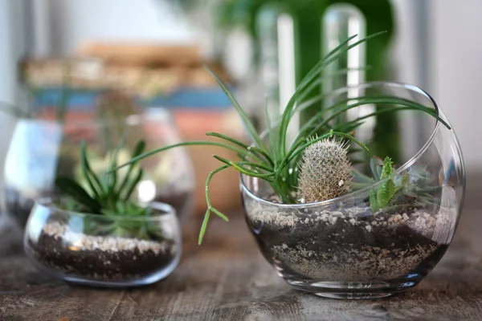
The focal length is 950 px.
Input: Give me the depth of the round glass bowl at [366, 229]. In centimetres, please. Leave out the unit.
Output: 64.7
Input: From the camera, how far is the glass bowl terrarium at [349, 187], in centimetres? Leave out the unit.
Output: 65.9
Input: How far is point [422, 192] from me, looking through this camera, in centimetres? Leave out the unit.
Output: 65.3
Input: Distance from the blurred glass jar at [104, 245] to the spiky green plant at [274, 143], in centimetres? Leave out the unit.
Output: 15.7
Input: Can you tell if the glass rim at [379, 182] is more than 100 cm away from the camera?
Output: no
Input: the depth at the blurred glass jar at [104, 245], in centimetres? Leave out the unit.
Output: 73.2
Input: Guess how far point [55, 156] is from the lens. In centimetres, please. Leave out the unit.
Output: 94.2
